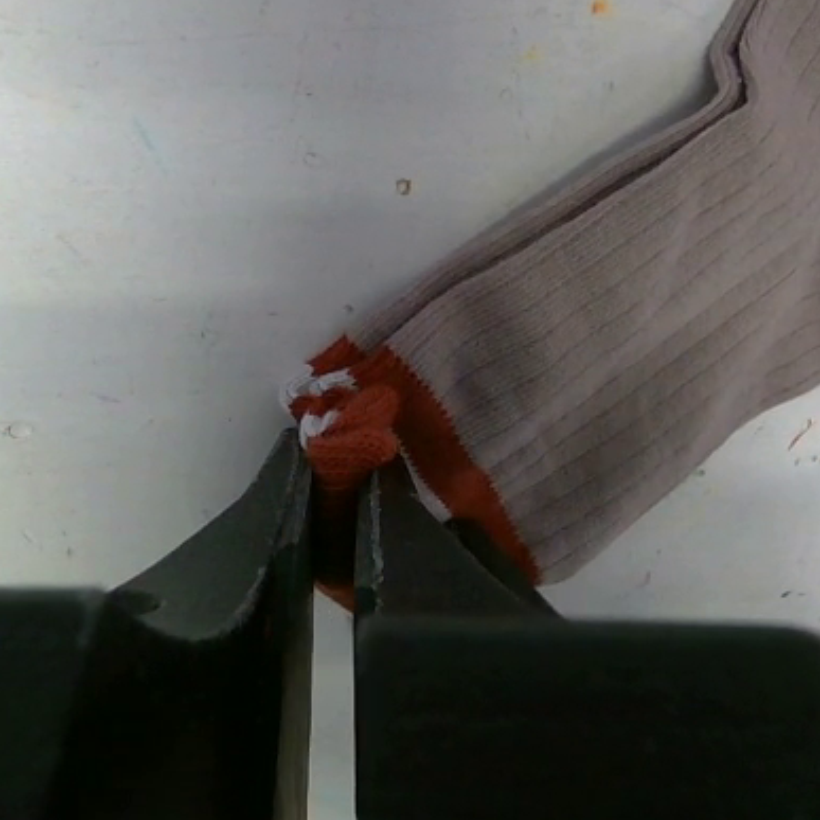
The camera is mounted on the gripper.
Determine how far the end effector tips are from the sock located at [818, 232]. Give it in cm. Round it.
around 11 centimetres

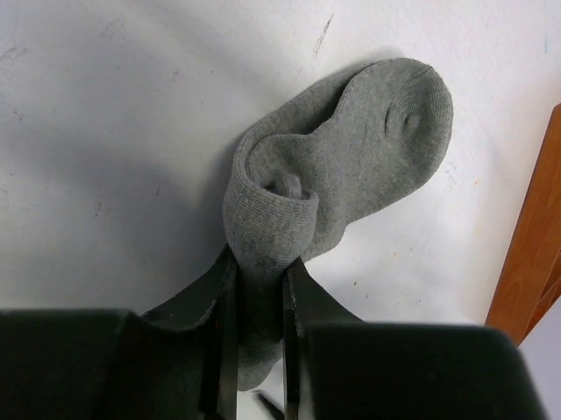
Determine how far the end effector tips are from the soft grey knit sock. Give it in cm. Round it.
around 7 centimetres

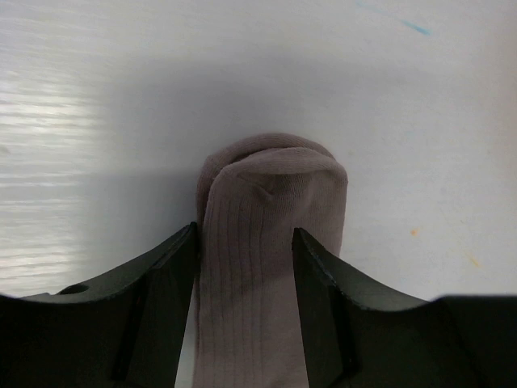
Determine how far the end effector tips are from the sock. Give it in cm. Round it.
around 3 centimetres

